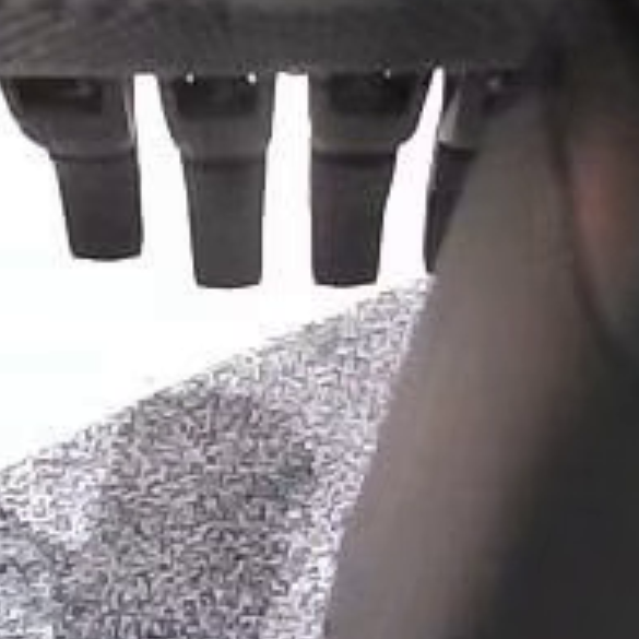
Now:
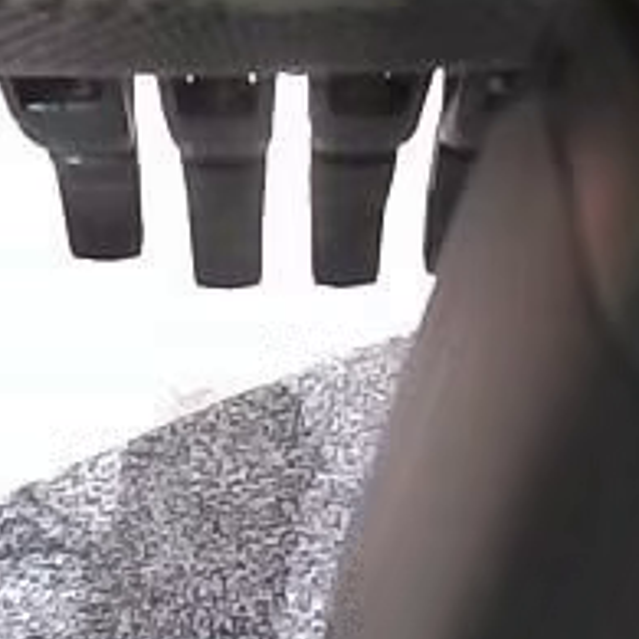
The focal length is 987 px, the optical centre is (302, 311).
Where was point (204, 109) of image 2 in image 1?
on the gripper
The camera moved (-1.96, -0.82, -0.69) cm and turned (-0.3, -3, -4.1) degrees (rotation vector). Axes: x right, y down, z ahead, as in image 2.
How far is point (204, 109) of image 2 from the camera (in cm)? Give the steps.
Same point in image 1: it moves with the camera, so can't triangulate
Depth ≈ 13.5 cm
